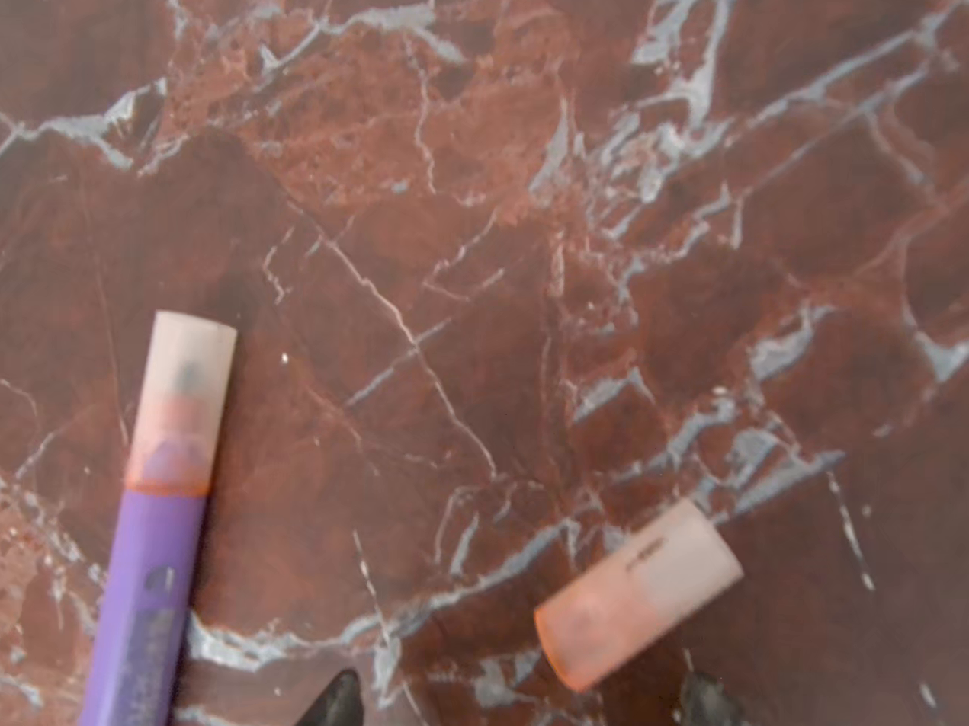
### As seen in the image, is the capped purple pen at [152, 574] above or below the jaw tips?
above

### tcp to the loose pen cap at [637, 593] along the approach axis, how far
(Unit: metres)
0.006 metres

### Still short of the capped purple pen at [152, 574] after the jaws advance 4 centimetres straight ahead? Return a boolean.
false

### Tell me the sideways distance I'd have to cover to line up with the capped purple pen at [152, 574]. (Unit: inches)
2.9 inches left

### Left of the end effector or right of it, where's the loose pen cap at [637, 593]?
right

